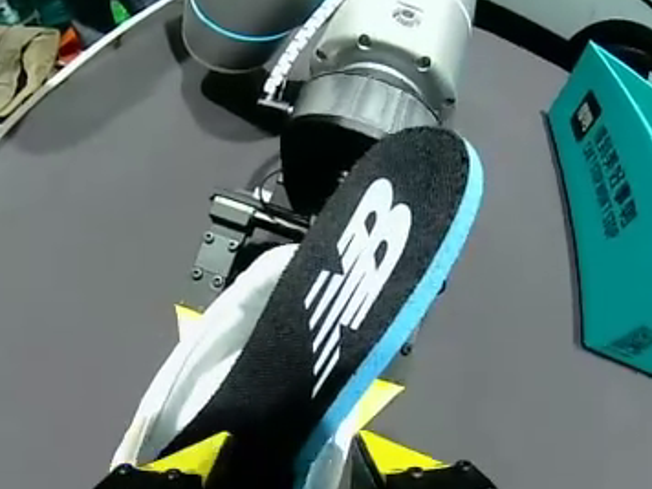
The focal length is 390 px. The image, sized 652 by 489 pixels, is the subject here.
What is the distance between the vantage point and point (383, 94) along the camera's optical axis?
0.459 feet

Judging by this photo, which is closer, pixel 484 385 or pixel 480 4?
pixel 484 385

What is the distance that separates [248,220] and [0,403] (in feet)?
0.693

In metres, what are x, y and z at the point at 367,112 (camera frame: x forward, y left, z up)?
(0.136, -0.015, 0.048)

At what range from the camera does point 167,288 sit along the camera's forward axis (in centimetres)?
24.5

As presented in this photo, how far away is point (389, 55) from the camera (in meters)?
0.200

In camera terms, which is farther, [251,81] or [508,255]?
[251,81]

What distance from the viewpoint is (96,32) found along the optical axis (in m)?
1.027

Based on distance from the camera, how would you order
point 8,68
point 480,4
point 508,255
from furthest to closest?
point 480,4 → point 8,68 → point 508,255

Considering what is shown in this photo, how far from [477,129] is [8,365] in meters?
0.498

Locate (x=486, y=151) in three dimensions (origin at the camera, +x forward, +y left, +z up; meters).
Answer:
(0.392, -0.174, 0.105)

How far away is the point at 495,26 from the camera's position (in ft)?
6.461

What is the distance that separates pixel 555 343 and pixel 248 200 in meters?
0.258

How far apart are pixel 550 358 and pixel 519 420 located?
0.063m

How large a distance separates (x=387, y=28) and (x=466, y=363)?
0.719 feet

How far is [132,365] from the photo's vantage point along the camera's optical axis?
0.211m

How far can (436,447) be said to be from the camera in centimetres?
21.1

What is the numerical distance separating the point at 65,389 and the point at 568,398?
0.363 m

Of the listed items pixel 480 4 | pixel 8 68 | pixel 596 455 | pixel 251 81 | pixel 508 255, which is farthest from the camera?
pixel 480 4

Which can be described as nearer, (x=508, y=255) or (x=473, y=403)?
(x=473, y=403)

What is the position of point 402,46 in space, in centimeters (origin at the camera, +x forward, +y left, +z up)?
(19.6, -4.4, 11.2)

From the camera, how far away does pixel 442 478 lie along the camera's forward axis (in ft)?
0.235

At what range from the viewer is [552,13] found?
1.730 meters
